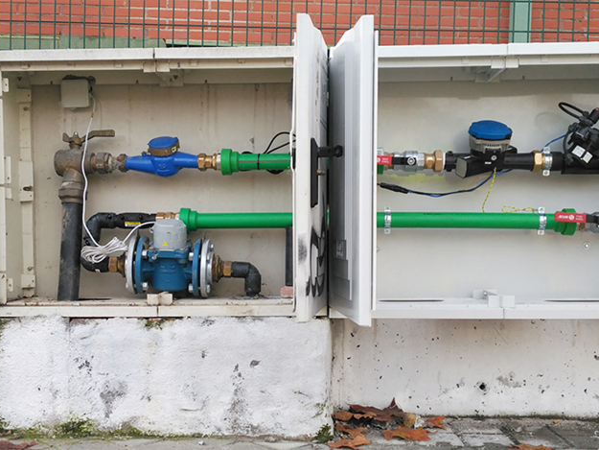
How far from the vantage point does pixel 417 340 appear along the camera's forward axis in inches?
127

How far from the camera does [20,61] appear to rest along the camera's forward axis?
2986 mm

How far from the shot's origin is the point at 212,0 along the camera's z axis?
12.6 ft

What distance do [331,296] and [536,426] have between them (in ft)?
5.01

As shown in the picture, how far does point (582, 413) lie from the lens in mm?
3152

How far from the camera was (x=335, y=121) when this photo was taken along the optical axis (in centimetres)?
263

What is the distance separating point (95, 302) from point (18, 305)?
1.31 feet

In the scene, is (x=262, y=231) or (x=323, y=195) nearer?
(x=323, y=195)

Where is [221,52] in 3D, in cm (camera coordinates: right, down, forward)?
(-42, -94, 288)

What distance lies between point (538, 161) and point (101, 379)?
2.78 metres

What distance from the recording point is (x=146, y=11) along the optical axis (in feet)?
12.7

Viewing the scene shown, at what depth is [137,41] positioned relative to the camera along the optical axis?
12.6 ft

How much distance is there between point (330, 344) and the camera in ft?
10.0

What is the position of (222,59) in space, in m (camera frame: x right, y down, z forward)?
(-0.42, -0.92, 2.93)

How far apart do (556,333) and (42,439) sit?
3044mm

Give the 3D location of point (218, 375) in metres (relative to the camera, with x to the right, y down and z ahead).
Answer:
(-0.45, 0.84, 2.93)

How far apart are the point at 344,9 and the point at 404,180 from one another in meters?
1.50

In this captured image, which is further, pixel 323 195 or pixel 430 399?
pixel 430 399

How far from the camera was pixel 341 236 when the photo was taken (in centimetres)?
249

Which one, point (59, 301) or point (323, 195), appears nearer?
point (323, 195)

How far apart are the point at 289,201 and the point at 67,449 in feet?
6.04
